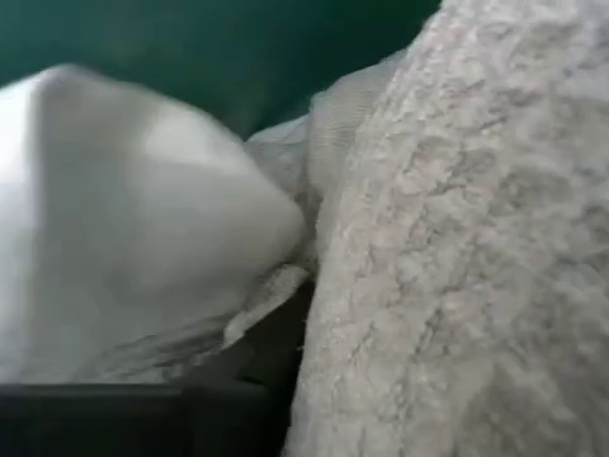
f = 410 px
> Estimate the distance between the fingertips and the light grey terry towel at (x=529, y=319).
[A] 69 millimetres
[B] 133 millimetres
[A]
